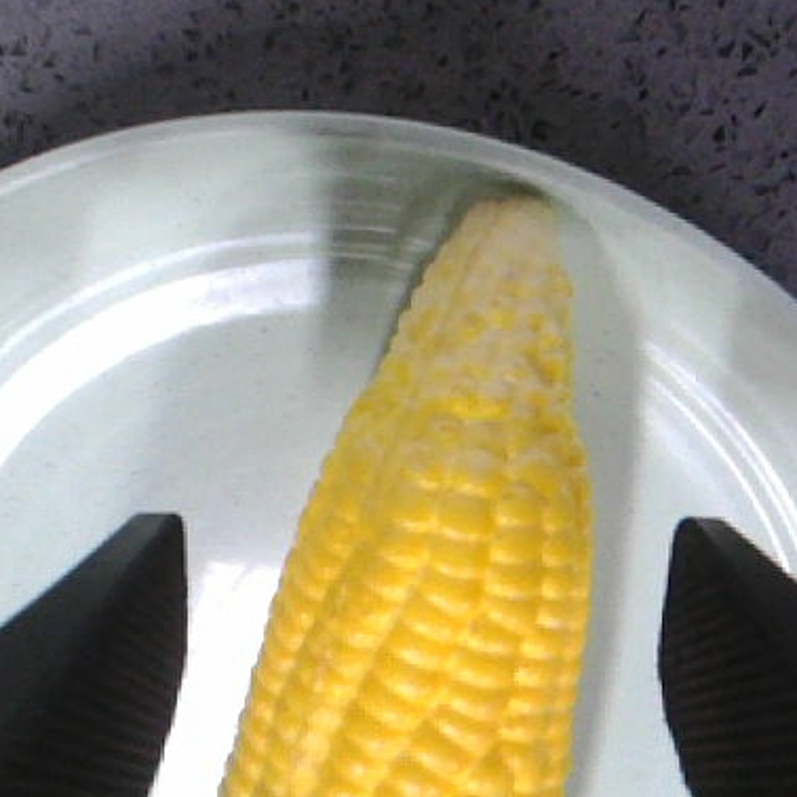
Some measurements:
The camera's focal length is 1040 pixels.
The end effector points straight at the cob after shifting 0cm to the left and 2cm down.
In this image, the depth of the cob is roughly 13cm.
